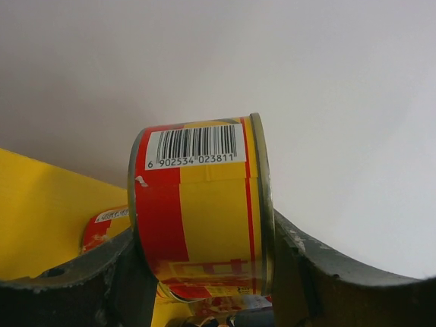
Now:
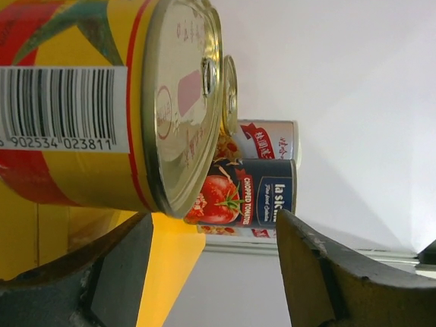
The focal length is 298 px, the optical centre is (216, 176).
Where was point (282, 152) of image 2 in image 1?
hidden
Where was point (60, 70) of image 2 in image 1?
moved
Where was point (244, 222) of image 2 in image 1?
out of view
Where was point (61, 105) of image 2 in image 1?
moved
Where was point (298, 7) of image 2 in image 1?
[271, 112]
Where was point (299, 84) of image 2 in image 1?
[302, 186]
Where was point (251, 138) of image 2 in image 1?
hidden
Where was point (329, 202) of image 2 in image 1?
hidden
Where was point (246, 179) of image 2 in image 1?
out of view
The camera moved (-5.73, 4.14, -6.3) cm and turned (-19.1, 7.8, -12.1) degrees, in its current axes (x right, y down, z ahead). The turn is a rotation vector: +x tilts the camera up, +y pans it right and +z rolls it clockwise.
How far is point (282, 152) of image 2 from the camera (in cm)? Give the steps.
Same point in image 1: hidden, so can't triangulate
Depth by eye: about 34.4 cm
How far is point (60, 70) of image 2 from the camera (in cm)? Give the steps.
Same point in image 1: it moved, so can't triangulate
Depth by eye: about 6.1 cm
